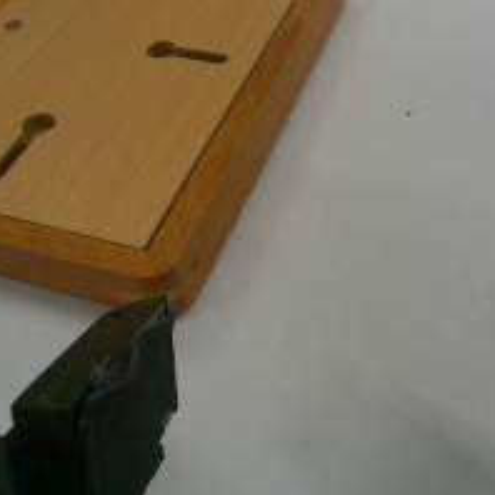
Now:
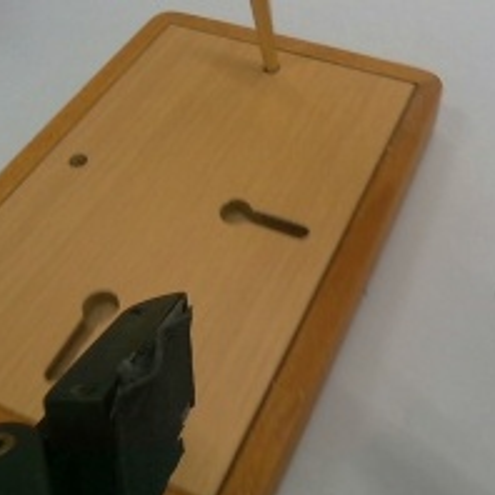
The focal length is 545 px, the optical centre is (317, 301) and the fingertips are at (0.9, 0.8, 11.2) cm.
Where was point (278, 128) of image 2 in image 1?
out of view
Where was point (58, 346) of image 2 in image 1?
out of view
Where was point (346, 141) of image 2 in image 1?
out of view
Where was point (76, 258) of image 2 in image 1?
[14, 93]
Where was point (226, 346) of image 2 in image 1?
[153, 143]
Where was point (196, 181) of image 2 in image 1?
[124, 30]
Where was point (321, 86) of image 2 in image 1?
out of view
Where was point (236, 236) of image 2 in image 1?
[160, 67]
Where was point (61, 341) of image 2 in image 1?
[1, 152]
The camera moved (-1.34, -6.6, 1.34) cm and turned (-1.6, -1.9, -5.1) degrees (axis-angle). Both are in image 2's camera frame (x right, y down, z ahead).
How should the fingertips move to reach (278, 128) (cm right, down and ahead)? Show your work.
Same point in image 1: out of view, so can't triangulate
Estimated depth ≈ 18.4 cm
Right of the camera = (x - centre x) · depth / focal length = (278 - 317) · 18.4 / 545 = -1.3 cm
Down from the camera = (y - centre y) · depth / focal length = (128 - 301) · 18.4 / 545 = -5.8 cm
From the fingertips = (right, down, depth) - fingertips = (-1.3, -5.8, 18.4) - (0.9, 0.8, 11.2) = (-2.2, -6.6, 7.2) cm
Between the fingers? no
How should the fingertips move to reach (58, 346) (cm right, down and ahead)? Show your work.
Same point in image 1: out of view, so can't triangulate
Estimated depth ≈ 14.3 cm
Right of the camera = (x - centre x) · depth / focal length = (58 - 317) · 14.3 / 545 = -6.8 cm
Down from the camera = (y - centre y) · depth / focal length = (346 - 301) · 14.3 / 545 = 1.2 cm
From the fingertips = (right, down, depth) - fingertips = (-6.8, 1.2, 14.3) - (0.9, 0.8, 11.2) = (-7.7, 0.4, 3.1) cm
Between the fingers? no
